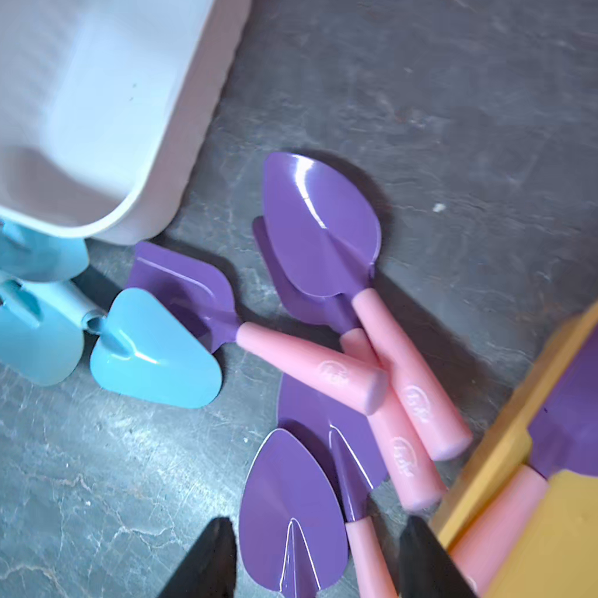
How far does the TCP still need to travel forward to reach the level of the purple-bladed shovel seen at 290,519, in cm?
Approximately 12.0 cm.
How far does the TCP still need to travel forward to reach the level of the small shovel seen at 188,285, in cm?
Approximately 20.6 cm.
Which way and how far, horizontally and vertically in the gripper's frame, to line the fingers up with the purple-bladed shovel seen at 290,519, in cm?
1.6 cm to the left, then 14.5 cm down.
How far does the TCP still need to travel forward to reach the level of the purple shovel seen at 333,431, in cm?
Approximately 14.5 cm.
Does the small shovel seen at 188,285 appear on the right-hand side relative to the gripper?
No.
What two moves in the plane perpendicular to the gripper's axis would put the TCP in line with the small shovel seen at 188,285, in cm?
9.3 cm to the left, then 2.2 cm down.
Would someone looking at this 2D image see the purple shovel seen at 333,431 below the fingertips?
No.
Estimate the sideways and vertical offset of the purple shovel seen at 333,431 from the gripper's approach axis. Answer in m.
0.013 m to the right, then 0.097 m down.
